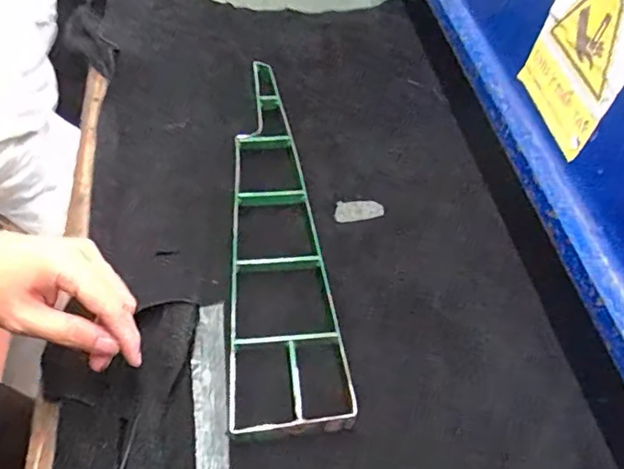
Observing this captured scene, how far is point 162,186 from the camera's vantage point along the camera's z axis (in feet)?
2.074

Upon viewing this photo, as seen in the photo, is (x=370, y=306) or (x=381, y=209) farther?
(x=381, y=209)

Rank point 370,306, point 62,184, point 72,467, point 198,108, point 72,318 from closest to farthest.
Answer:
point 72,318, point 72,467, point 370,306, point 198,108, point 62,184

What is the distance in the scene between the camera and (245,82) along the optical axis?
0.725 m

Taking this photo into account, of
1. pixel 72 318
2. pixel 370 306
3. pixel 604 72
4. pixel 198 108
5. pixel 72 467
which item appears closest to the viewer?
pixel 72 318

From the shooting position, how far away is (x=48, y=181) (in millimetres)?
1609

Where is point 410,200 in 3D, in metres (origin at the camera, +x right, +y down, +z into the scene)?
(0.107, -0.037, 0.597)

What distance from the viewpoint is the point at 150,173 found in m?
0.654

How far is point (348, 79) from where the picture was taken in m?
0.738

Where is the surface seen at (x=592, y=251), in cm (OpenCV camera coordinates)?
(23.1, 1.4, 45.2)

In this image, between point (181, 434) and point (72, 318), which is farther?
point (181, 434)

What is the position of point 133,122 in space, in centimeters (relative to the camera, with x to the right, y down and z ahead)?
(-22.9, -14.4, 70.0)

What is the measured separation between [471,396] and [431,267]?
0.128 meters

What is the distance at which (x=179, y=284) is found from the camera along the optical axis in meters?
0.536

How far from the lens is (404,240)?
1.846 feet

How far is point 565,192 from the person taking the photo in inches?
18.96

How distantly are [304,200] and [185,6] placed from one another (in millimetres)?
449

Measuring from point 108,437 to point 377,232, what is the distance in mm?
319

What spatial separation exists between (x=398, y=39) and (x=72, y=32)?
1.555ft

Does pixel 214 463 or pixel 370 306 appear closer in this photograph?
pixel 214 463

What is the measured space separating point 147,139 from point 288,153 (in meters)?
0.193

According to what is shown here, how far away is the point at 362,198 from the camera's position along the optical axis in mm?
614

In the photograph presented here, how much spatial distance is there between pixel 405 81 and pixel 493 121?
0.596 feet
